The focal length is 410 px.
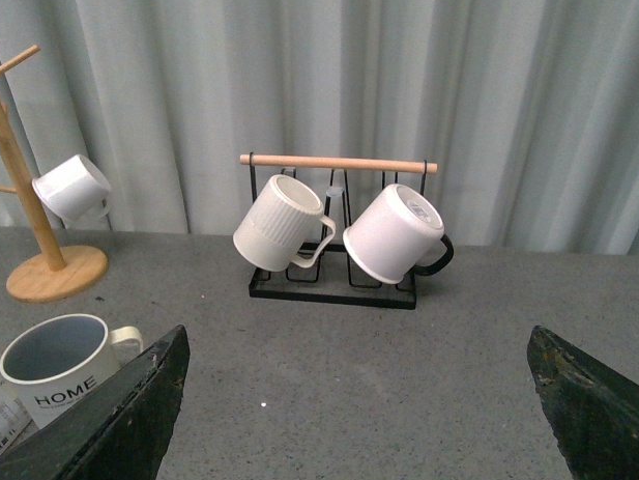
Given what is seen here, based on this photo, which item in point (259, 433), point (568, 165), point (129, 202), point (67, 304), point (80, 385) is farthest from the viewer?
point (129, 202)

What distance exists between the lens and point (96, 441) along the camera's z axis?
64 mm

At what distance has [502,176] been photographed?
2.045ft

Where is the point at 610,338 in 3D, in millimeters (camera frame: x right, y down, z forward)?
(351, 119, 494)

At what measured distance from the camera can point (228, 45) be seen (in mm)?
543

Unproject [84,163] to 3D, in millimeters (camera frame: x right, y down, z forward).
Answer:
(-315, -103, 548)

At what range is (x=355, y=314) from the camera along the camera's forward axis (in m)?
0.53

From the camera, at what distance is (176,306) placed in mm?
544

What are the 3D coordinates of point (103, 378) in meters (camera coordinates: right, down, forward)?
(-0.188, 0.120, 0.352)

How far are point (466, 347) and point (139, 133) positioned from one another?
0.54m

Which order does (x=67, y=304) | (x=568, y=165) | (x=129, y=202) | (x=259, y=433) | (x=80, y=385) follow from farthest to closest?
(x=129, y=202) > (x=568, y=165) > (x=67, y=304) > (x=259, y=433) > (x=80, y=385)

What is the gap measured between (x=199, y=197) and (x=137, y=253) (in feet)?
0.44

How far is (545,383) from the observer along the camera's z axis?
0.09 m

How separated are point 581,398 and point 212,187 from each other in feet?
2.12

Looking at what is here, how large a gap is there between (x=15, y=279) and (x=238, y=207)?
33.7cm

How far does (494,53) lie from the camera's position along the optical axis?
556 mm

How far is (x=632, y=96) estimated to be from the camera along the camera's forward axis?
56.5 cm

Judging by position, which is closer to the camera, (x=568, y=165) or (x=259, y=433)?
(x=259, y=433)

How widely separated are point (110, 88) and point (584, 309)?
28.00 inches

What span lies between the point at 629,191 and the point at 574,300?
0.655 ft

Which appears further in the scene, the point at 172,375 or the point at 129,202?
the point at 129,202

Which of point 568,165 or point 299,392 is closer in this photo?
point 299,392

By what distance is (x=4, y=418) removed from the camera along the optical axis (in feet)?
1.21
